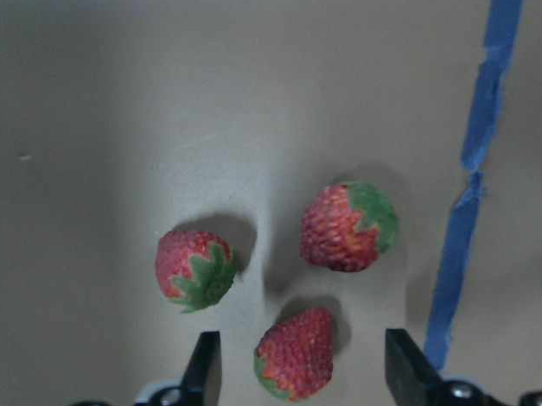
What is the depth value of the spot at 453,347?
16.4 cm
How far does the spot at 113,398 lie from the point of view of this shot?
20.7 cm
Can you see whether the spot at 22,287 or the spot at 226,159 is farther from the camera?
the spot at 22,287
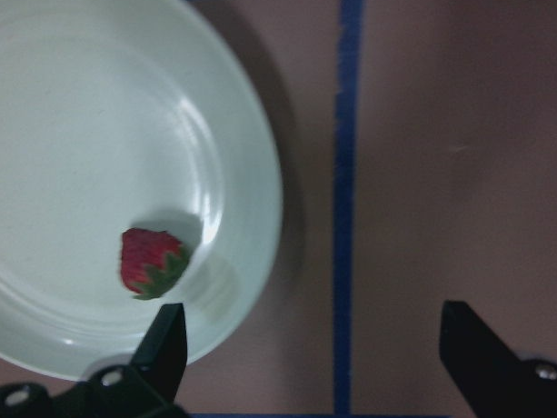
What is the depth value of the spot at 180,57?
17.0 cm
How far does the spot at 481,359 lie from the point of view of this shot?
11.4 cm
